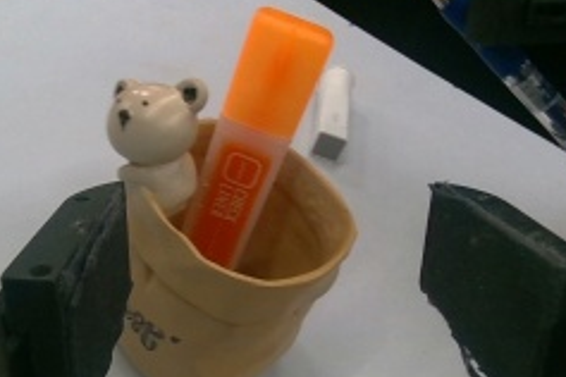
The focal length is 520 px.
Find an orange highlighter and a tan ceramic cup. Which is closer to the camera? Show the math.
Orange highlighter: pixel (256, 151), depth ≈ 17.5 cm
Tan ceramic cup: pixel (232, 308), depth ≈ 14.8 cm
Comparison: 14.8 < 17.5
Answer: tan ceramic cup
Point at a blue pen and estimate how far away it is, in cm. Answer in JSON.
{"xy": [555, 106], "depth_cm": 20.2}
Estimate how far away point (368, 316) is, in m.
0.247
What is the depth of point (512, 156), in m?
0.402
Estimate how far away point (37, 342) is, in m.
0.062
